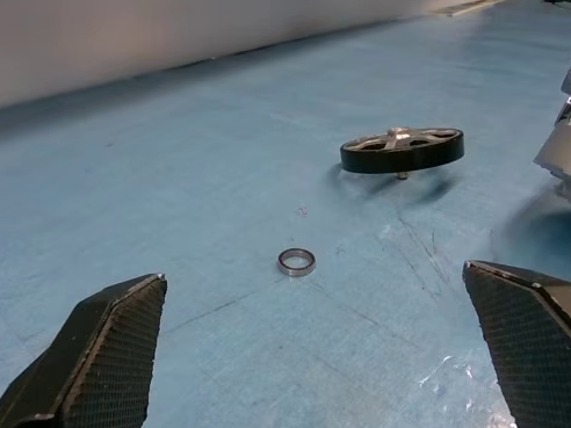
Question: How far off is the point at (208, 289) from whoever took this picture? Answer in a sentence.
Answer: The depth is 223 mm.

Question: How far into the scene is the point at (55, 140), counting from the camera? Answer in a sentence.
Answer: Its depth is about 395 mm.

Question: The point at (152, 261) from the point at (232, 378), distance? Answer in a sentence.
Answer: The distance is about 92 mm.

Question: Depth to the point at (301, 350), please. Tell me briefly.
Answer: 190 mm from the camera.

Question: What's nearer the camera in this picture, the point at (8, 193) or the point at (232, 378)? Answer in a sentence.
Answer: I'd say the point at (232, 378).

